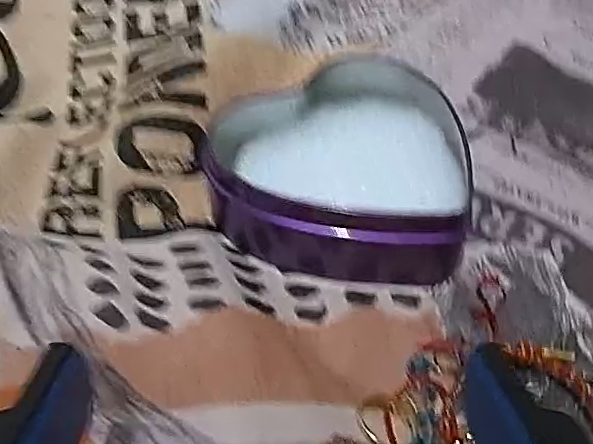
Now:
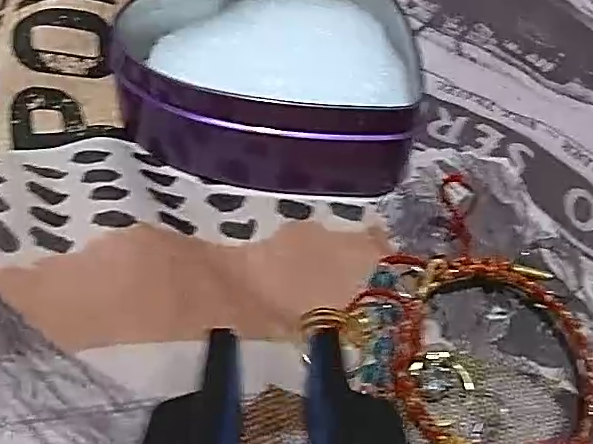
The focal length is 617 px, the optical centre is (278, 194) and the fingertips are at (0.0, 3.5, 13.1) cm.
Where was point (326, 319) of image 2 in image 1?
[382, 392]
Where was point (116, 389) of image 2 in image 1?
[204, 440]
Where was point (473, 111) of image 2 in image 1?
[521, 208]
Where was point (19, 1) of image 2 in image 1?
[121, 104]
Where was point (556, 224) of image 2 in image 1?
[591, 310]
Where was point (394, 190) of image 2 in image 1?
[447, 280]
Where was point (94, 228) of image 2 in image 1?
[190, 311]
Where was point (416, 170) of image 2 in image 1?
[468, 262]
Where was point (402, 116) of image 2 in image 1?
[455, 221]
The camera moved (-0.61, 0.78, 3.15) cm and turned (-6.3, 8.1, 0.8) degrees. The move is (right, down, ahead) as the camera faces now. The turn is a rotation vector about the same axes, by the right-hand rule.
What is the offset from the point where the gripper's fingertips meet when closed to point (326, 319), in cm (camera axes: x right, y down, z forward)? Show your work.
Match in image 1: (382, 392)
Lens distortion: too large to triangulate
Depth ≈ 15.6 cm
Right of the camera = (x − centre x) × depth / focal length = (326 − 278) × 15.6 / 617 = 1.2 cm
Down from the camera = (y − centre y) × depth / focal length = (319 − 194) × 15.6 / 617 = 3.2 cm
From the fingertips = (right, down, depth) − fingertips = (1.2, 3.2, 15.6) − (0.0, 3.5, 13.1) = (1.2, -0.3, 2.5) cm
Between the fingers? no
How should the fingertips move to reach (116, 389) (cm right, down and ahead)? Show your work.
Match in image 1: (204, 440)
Lens distortion: too large to triangulate
Depth ≈ 11.4 cm
Right of the camera ≈ -3.2 cm
Down from the camera ≈ 3.8 cm
From the fingertips = (right, down, depth) − fingertips = (-3.2, 3.8, 11.4) − (0.0, 3.5, 13.1) = (-3.2, 0.3, -1.7) cm
Between the fingers? maybe
